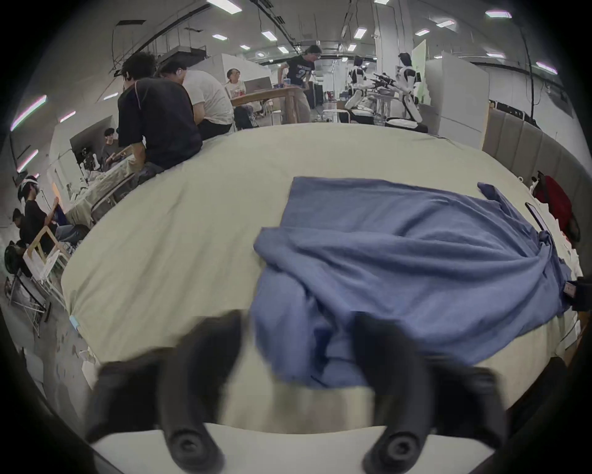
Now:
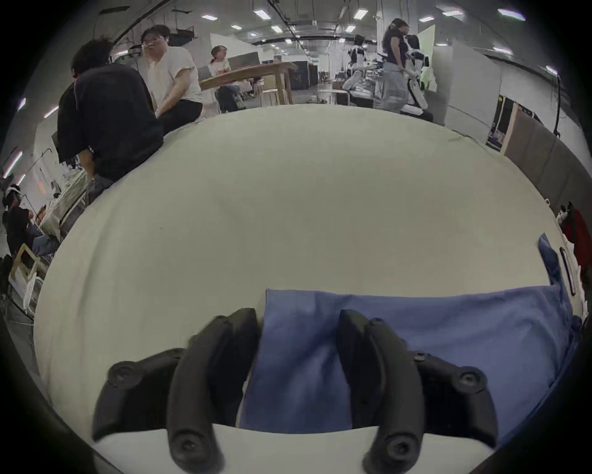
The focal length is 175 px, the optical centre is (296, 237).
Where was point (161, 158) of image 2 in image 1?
[211, 154]
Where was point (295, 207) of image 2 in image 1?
[311, 165]
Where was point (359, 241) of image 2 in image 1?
[339, 172]
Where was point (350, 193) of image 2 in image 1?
[336, 161]
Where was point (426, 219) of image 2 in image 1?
[375, 168]
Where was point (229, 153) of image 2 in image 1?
[268, 149]
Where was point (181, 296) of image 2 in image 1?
[261, 189]
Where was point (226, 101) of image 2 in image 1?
[241, 119]
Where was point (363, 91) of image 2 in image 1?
[365, 109]
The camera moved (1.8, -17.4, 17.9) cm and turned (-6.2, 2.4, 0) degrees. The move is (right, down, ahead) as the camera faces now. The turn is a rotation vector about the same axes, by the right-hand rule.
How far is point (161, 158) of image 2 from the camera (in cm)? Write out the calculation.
Same point in image 1: (211, 154)
Lens distortion: too large to triangulate
Estimated depth ≈ 37.8 cm
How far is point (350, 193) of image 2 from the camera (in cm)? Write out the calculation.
Same point in image 1: (336, 161)
Lens distortion: too large to triangulate
Estimated depth ≈ 19.2 cm
